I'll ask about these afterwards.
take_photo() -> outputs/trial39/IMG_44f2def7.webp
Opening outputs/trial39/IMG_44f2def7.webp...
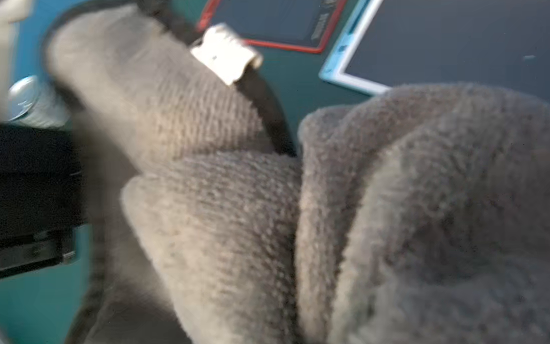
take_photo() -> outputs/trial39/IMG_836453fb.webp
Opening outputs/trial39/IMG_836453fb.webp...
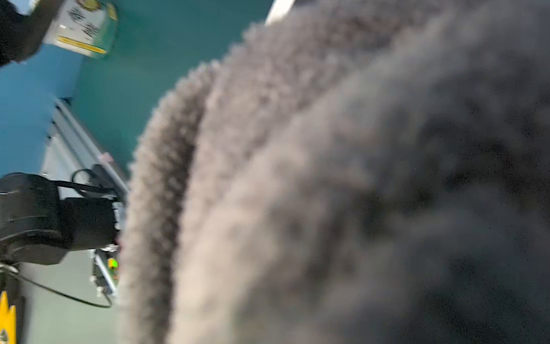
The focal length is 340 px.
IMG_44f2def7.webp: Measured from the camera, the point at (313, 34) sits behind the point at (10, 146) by 304 millimeters.
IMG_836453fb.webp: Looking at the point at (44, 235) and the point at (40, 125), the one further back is the point at (40, 125).
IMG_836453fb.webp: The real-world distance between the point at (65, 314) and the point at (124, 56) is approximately 404 millimeters.
